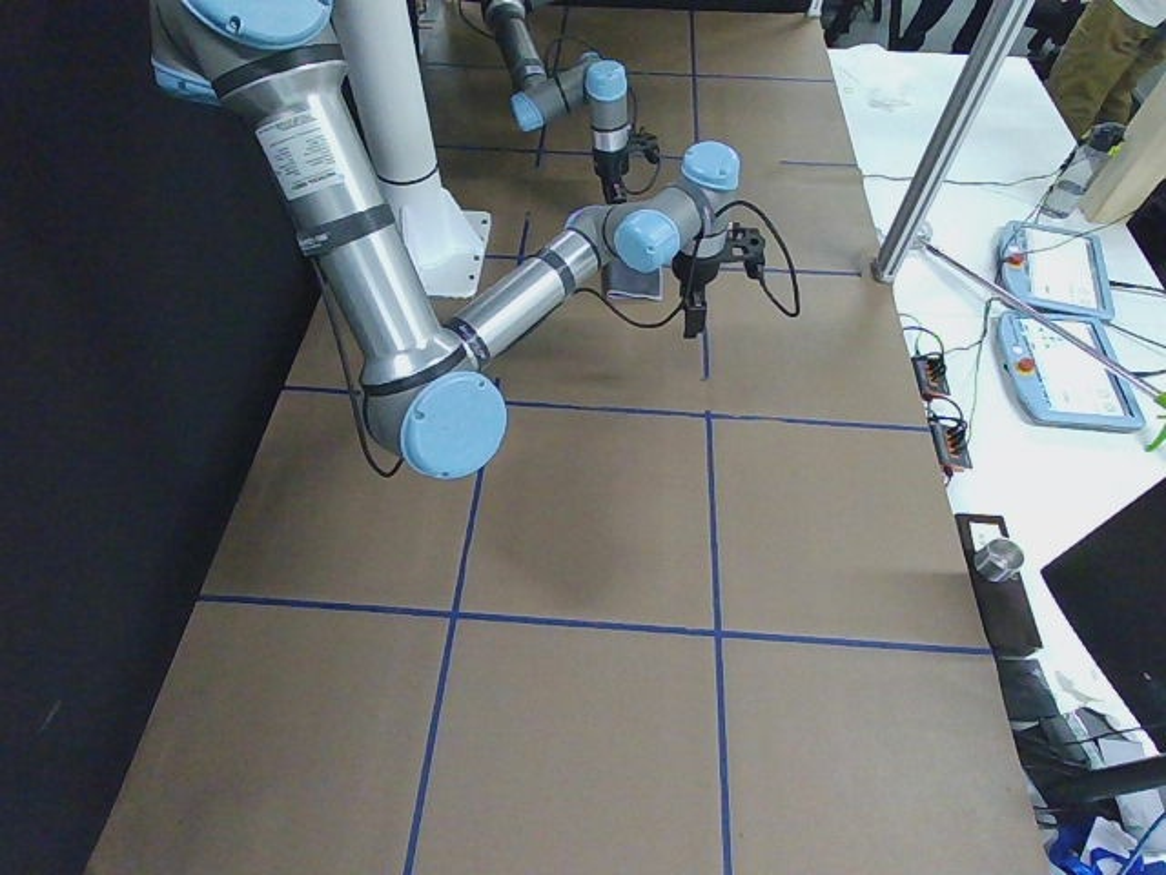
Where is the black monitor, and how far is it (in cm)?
(1112, 582), 88.1 cm
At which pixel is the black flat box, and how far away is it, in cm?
(1004, 609), 106.5 cm
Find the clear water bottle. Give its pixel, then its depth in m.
(1066, 199), 1.618 m
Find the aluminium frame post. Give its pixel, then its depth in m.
(959, 119), 1.129 m
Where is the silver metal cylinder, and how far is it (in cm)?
(999, 560), 108.8 cm
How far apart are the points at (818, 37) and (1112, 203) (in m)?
0.956
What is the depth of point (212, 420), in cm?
120.8
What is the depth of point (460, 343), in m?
0.707
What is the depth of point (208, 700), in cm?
95.2
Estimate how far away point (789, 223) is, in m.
1.563
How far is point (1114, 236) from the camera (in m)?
1.695
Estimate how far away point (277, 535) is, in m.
1.097
